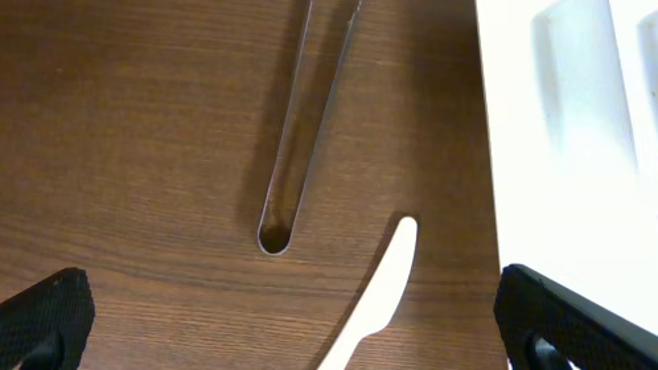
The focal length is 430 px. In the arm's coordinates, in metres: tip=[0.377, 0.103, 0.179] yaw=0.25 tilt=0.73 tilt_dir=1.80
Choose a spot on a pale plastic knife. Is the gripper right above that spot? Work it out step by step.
Pale plastic knife: pixel (373, 311)
Going straight down, the gripper lands at: (288, 269)
Error right in the image ≈ 0.055 m
Error up in the image ≈ -0.024 m
Image right, in the arm's axes = (cos(yaw), sin(yaw)) = (cos(0.25), sin(0.25)) = (0.969, 0.247)
Image up, in the arm's axes = (-sin(yaw), cos(yaw)) = (-0.247, 0.969)
Move = error right * image right + error up * image up = 0.055 * (0.969, 0.247) + (-0.024) * (-0.247, 0.969) = (0.059, -0.010) m
Goal = tip + move = (0.377, 0.103) + (0.059, -0.010) = (0.436, 0.093) m
Length of the move = sqrt(0.059^2 + (-0.010)^2) = 0.060 m
Lined up (within 0.02 m)? 0.060 >= 0.02, so no
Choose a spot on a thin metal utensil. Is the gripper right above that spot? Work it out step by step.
Thin metal utensil: pixel (274, 234)
Going straight down, the gripper lands at: (288, 269)
Error right in the image ≈ -0.010 m
Error up in the image ≈ 0.023 m
Image right, in the arm's axes = (cos(yaw), sin(yaw)) = (cos(0.25), sin(0.25)) = (0.969, 0.247)
Image up, in the arm's axes = (-sin(yaw), cos(yaw)) = (-0.247, 0.969)
Move = error right * image right + error up * image up = -0.010 * (0.969, 0.247) + 0.023 * (-0.247, 0.969) = (-0.015, 0.020) m
Goal = tip + move = (0.377, 0.103) + (-0.015, 0.020) = (0.362, 0.123) m
Length of the move = sqrt((-0.015)^2 + 0.020^2) = 0.025 m
Lined up (within 0.02 m)? 0.025 >= 0.02, so no
